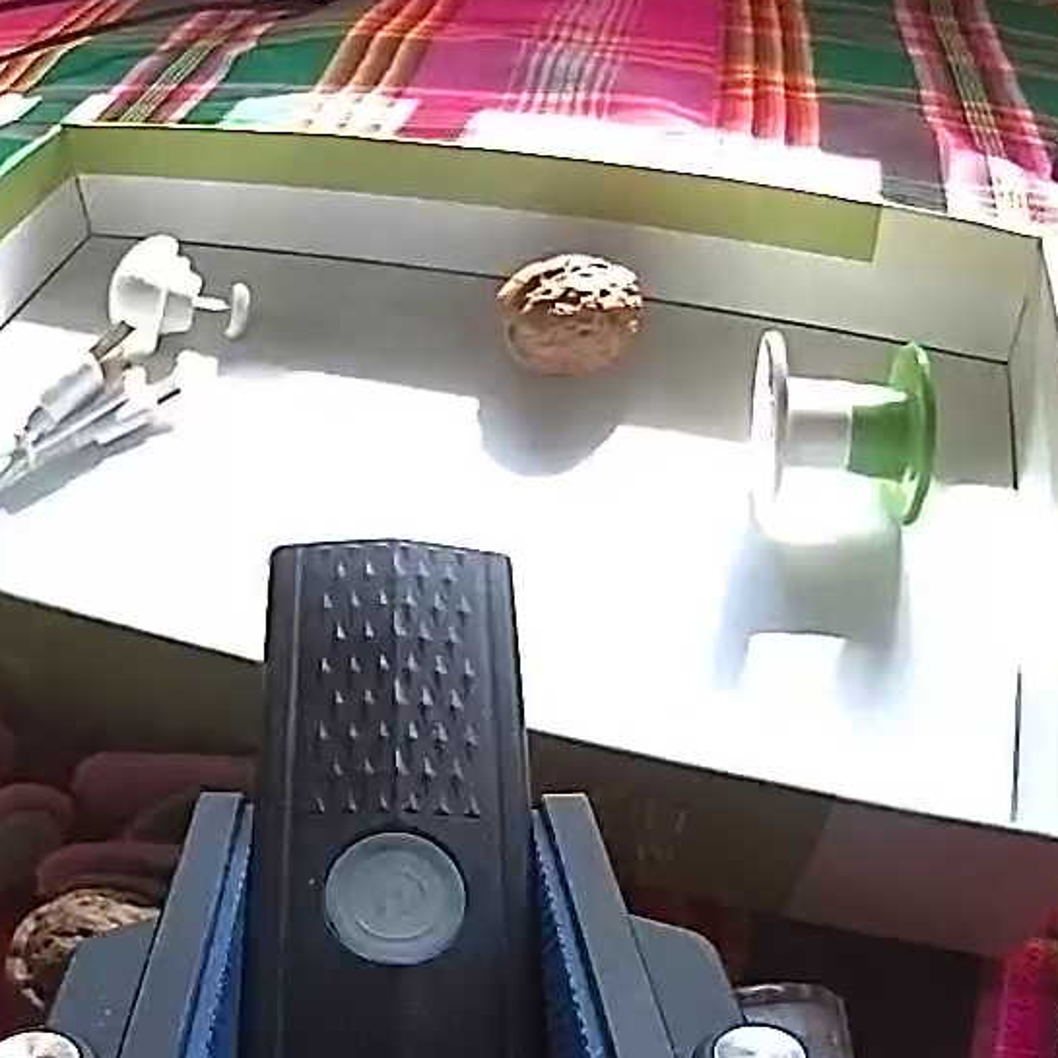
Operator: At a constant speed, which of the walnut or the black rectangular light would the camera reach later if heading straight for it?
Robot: The walnut.
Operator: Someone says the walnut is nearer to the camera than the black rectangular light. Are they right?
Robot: No.
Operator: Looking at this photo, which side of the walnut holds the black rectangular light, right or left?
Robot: Left.
